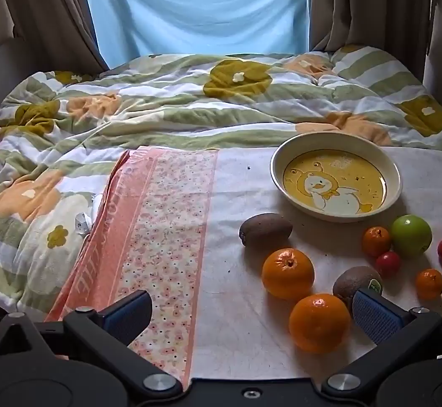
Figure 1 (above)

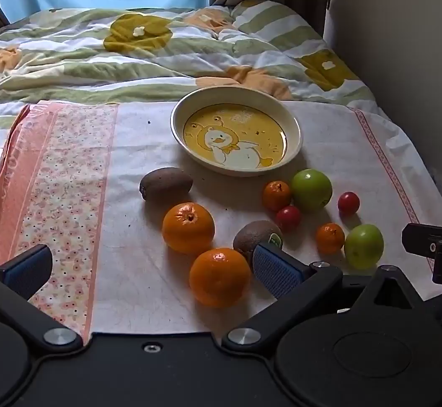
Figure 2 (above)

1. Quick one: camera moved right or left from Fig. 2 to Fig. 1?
left
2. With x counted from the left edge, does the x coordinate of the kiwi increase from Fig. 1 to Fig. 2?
no
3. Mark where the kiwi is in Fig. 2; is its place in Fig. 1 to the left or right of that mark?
right
